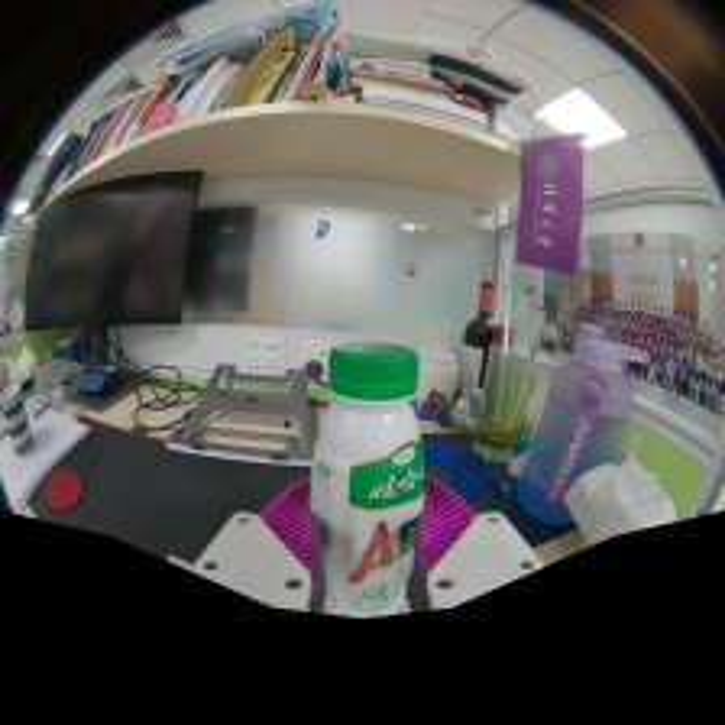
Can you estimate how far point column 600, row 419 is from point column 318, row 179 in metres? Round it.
roughly 0.62 metres
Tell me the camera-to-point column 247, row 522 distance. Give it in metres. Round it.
roughly 0.09 metres
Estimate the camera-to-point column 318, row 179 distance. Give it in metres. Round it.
roughly 0.50 metres
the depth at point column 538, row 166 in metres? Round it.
roughly 0.24 metres
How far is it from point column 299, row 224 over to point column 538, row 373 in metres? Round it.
roughly 0.52 metres
